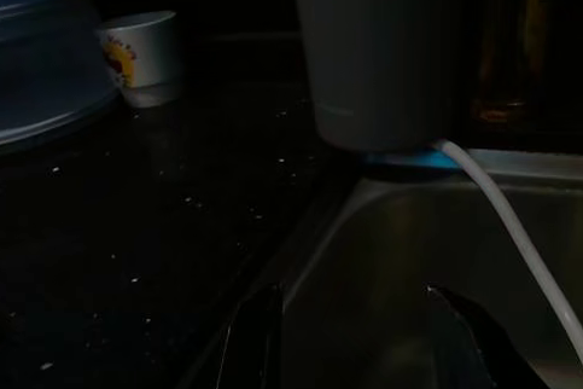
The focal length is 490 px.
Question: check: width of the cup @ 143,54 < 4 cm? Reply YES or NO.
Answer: NO

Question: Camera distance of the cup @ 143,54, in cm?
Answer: 48.8

